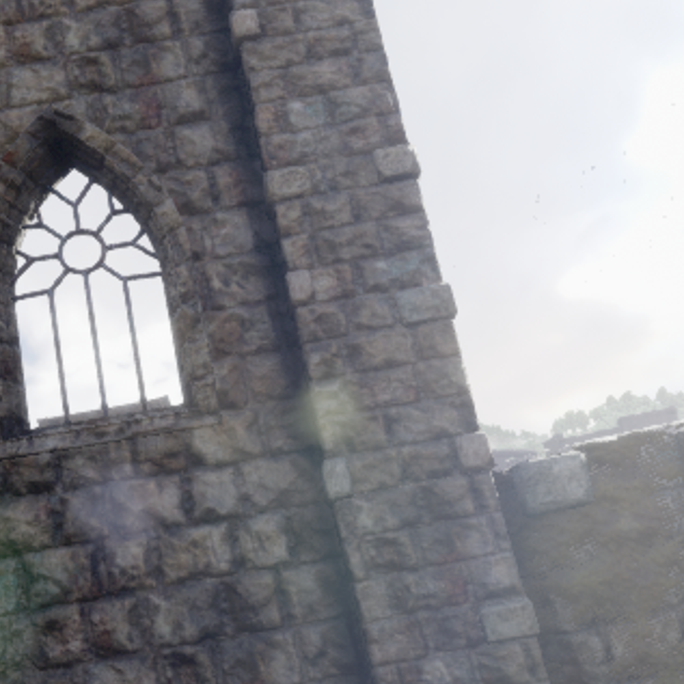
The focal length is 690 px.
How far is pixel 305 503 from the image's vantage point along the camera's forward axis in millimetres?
5744

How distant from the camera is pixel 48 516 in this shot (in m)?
5.39

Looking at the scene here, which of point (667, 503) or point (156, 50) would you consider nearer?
point (667, 503)

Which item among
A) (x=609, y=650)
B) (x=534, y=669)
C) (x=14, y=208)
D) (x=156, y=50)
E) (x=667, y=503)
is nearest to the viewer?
(x=534, y=669)

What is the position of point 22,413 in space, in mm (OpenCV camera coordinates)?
(-2939, 644, 5968)

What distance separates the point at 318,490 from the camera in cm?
580

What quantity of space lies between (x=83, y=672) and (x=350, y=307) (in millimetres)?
3753

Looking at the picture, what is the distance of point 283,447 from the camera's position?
589cm

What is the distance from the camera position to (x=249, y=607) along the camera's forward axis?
536 centimetres

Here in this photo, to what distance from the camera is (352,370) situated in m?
5.87

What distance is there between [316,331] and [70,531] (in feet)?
8.81

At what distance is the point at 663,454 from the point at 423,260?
2.64 metres

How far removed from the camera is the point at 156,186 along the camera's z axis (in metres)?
6.60

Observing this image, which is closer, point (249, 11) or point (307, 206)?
point (307, 206)

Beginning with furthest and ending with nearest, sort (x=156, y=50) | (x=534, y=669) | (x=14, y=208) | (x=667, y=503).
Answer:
(x=156, y=50) → (x=14, y=208) → (x=667, y=503) → (x=534, y=669)

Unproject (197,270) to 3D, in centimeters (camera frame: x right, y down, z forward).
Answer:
(-135, -63, 636)

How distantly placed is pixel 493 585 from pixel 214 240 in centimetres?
385

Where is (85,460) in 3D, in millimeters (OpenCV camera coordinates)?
(-2212, 1014, 5603)

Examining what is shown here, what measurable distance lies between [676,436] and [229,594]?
406cm

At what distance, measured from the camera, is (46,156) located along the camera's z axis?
268 inches

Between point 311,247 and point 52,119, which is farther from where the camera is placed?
point 52,119

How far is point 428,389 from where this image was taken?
5.91 meters

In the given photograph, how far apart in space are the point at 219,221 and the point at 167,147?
2.98ft
